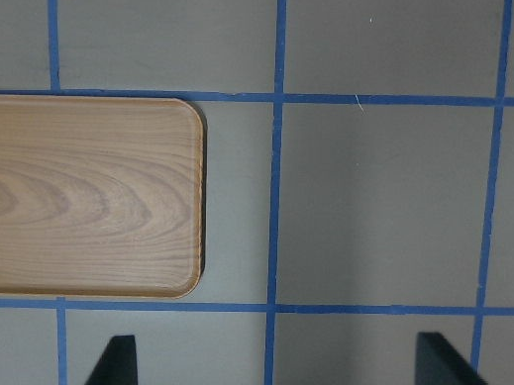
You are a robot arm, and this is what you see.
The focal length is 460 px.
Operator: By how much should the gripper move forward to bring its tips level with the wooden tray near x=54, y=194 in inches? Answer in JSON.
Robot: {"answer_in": 14.0}
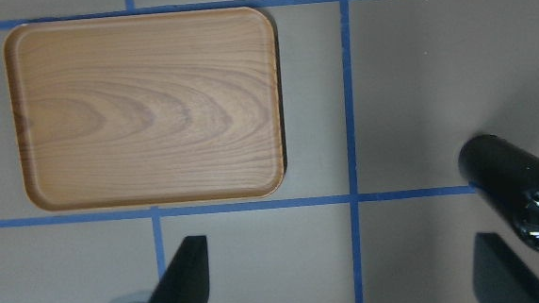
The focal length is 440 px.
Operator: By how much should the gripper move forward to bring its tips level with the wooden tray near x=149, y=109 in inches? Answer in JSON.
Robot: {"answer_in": 14.0}
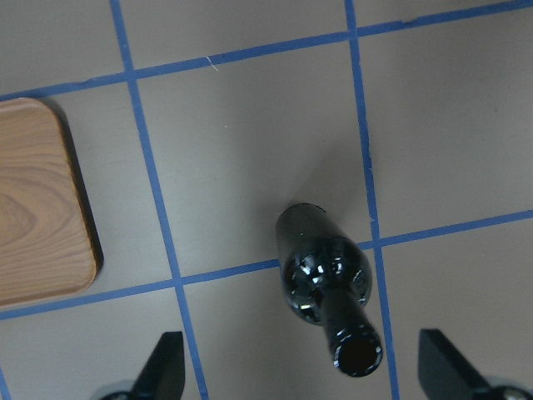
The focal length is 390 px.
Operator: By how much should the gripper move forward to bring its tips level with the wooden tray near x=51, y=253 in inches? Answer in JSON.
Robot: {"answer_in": 11.1}
